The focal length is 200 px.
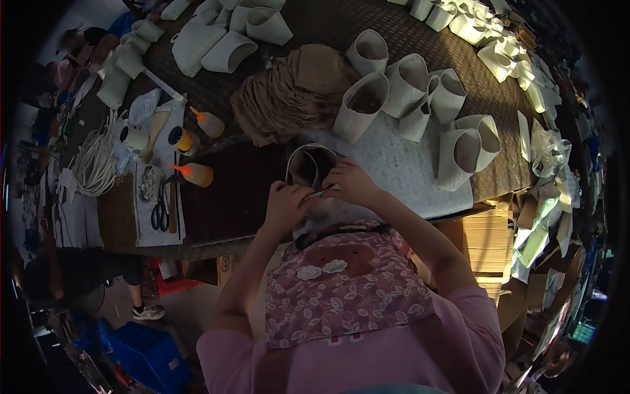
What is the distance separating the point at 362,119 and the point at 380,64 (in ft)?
0.696

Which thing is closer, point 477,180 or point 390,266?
point 390,266

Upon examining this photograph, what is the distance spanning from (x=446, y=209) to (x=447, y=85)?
1.494ft

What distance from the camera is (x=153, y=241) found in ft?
2.086

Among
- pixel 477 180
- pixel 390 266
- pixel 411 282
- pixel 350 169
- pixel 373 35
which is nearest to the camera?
pixel 411 282

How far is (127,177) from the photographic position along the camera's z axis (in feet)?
2.111

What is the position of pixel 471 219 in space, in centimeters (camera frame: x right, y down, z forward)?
(81.7, 7.9, 78.7)

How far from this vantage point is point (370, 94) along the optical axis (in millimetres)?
580

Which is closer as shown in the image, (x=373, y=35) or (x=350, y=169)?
(x=350, y=169)

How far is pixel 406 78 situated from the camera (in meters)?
0.543

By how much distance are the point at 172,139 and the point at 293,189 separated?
45.2 cm

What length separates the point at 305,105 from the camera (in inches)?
20.60

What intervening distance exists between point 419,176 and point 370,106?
0.279 metres

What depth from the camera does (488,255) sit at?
0.714 m

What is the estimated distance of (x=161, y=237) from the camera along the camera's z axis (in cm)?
62.1

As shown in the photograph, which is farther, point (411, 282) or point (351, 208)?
point (351, 208)

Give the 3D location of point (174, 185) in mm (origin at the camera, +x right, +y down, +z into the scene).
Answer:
(-490, -64, 610)

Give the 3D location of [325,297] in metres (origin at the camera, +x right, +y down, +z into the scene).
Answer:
(0.018, 0.112, 0.224)

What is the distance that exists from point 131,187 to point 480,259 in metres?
1.732

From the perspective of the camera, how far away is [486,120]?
49.3 centimetres

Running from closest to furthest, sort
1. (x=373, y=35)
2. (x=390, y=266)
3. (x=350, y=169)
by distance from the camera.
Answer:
(x=390, y=266) → (x=350, y=169) → (x=373, y=35)

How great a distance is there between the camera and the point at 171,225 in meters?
0.610

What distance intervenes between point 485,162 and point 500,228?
1.620ft
